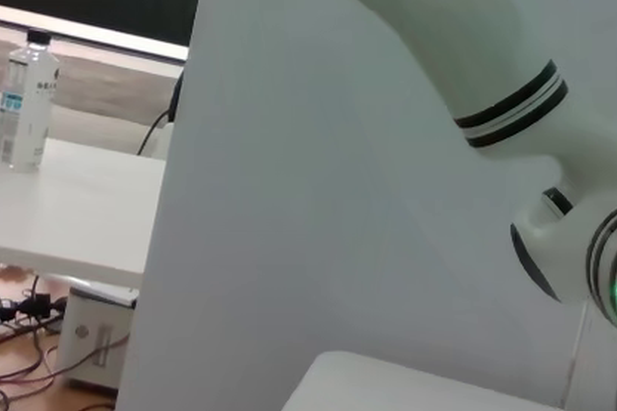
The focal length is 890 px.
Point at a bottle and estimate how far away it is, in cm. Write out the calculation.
Position in the image: (30, 86)
Edges: (14, 167), (39, 32)
Span in the image = √((39 − 14)² + (167 − 32)²) = 137 px
Real span ≈ 16.5 cm
Distance from the camera = focal length × real span / span in the image = 890 × 16.5 / 137 = 107.2 cm
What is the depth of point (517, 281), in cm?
74.2
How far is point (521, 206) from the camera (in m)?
0.736
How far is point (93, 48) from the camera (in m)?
3.709
